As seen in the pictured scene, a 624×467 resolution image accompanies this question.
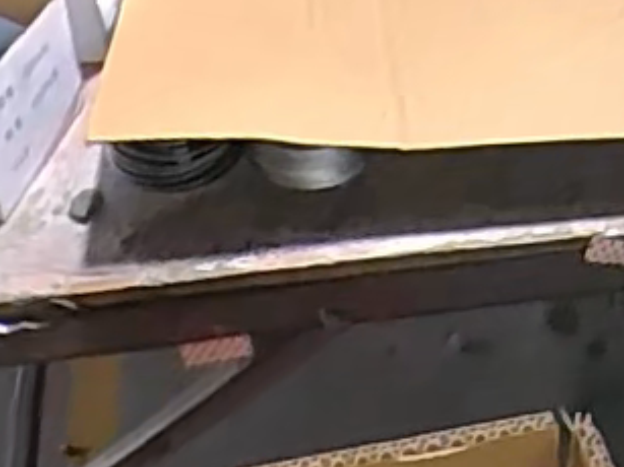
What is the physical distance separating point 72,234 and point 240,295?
123 millimetres

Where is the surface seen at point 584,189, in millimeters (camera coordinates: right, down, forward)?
(181, -29, 773)

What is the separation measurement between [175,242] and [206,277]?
4.0 centimetres

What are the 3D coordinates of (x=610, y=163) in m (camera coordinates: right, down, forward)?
(0.197, -0.046, 0.768)

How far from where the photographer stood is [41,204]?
2.612 feet

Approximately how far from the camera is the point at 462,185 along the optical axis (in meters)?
0.785

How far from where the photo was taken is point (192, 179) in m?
0.789

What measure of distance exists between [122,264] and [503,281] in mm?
247

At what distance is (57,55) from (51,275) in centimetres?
15.8

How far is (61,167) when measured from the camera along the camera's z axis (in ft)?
2.716

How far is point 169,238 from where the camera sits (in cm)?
77.9

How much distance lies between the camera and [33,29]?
0.793 m

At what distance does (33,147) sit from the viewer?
0.799 meters

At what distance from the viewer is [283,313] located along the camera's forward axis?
76.8 cm

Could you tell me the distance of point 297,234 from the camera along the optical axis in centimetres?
76.8

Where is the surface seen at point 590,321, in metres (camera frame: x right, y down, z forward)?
(0.381, 0.121, 1.597)

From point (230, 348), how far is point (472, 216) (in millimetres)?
186

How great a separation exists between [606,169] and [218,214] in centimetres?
25.9
